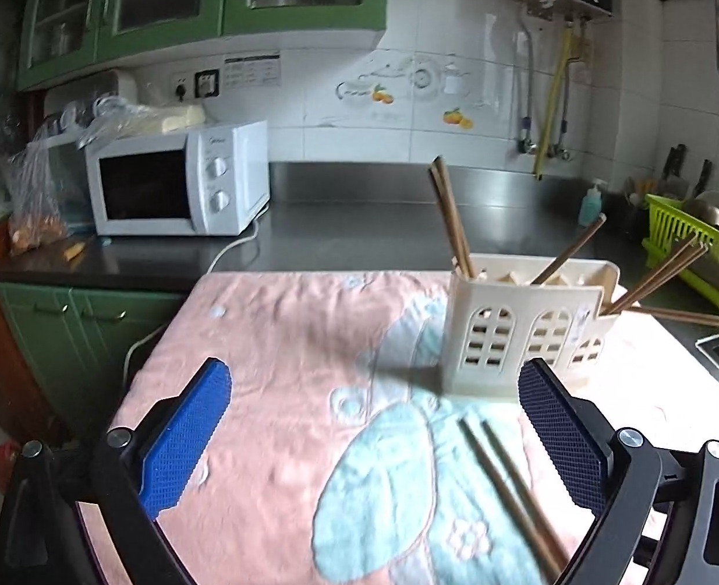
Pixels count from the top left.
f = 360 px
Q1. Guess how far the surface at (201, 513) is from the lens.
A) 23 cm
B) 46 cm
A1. A) 23 cm

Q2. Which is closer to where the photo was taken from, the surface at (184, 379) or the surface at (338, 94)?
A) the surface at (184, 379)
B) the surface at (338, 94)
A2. A) the surface at (184, 379)

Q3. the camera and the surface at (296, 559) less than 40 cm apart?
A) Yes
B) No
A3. A) Yes

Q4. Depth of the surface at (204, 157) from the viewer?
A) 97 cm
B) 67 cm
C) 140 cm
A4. B) 67 cm

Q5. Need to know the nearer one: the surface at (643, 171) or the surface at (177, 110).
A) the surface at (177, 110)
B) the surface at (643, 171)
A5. A) the surface at (177, 110)

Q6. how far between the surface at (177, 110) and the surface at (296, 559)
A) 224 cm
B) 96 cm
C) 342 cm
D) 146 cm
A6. B) 96 cm

